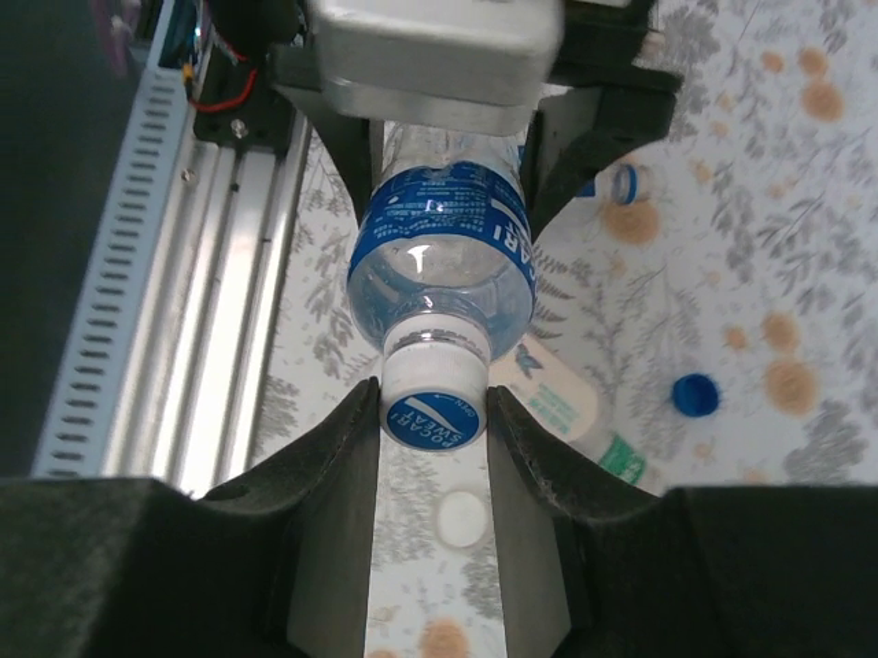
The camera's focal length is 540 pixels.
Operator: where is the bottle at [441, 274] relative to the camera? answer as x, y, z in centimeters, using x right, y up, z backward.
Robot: [0.0, 1.6, -16.2]
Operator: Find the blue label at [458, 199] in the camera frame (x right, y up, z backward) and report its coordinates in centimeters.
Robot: [0.5, 4.0, -16.9]
